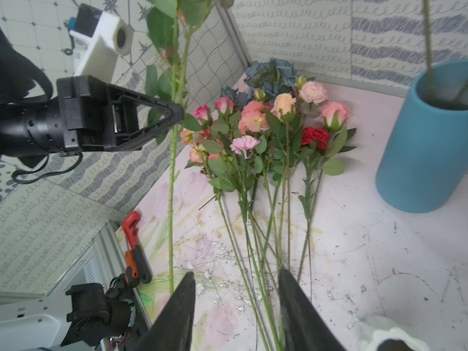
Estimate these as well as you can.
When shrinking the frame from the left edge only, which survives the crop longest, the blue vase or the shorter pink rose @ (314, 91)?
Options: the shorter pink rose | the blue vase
the blue vase
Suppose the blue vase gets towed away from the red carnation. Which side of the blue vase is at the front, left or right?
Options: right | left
right
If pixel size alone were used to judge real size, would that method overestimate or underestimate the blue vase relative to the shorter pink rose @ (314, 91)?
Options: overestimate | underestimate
overestimate
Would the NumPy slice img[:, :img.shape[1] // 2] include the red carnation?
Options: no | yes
no
